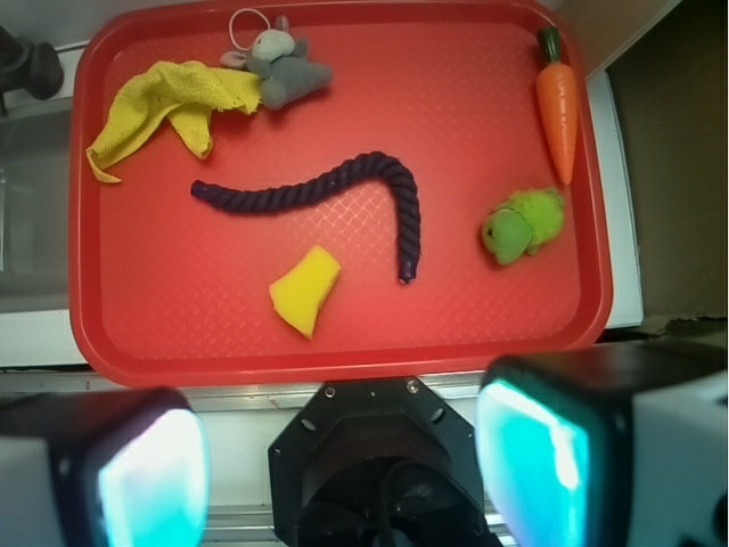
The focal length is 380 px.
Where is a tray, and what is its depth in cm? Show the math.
Position in the image: (343, 353)
Endpoints: (71, 197), (598, 180)
Span in pixels = √((598 - 71)² + (197 - 180)²) = 527 px
True span ≈ 39.8 cm
Depth = focal length · true span / span in pixels = 380 · 39.8 / 527 = 28.7 cm
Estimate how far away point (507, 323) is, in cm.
28.5
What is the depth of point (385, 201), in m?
0.287
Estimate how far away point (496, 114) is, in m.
0.295
